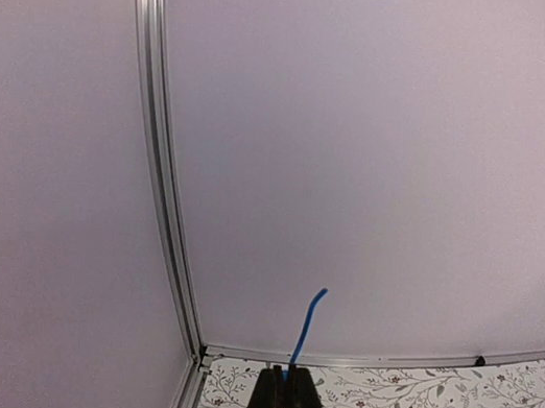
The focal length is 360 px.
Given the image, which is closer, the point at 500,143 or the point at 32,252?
the point at 32,252

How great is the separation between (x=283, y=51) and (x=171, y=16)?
0.545 ft

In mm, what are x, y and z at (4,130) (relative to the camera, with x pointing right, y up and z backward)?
(-219, 59, -231)

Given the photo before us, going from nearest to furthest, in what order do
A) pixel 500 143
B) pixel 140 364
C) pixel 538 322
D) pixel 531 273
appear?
pixel 500 143 → pixel 140 364 → pixel 531 273 → pixel 538 322

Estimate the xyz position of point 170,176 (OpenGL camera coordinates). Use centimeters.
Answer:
(-15.7, 4.2, -53.4)

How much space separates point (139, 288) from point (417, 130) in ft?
1.51

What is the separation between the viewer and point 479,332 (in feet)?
2.02

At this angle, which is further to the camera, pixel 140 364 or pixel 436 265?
pixel 436 265

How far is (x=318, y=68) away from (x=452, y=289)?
44.7 centimetres

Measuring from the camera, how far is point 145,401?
500 millimetres

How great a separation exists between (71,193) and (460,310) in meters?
0.66

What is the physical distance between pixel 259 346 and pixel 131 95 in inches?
21.39

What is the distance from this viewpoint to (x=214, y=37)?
444mm

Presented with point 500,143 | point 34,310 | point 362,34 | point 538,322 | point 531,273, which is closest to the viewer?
point 34,310

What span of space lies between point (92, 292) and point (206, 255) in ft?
0.84

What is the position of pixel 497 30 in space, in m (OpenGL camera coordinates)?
(0.306, 0.237, -0.379)

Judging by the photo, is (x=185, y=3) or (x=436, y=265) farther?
(x=436, y=265)

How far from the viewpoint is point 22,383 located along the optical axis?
9.67 inches

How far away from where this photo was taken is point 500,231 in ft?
1.68

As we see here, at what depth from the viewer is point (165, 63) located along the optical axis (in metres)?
0.46

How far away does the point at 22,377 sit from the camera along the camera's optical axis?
247 millimetres

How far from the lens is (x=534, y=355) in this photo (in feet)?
2.01

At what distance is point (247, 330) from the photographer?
0.68m
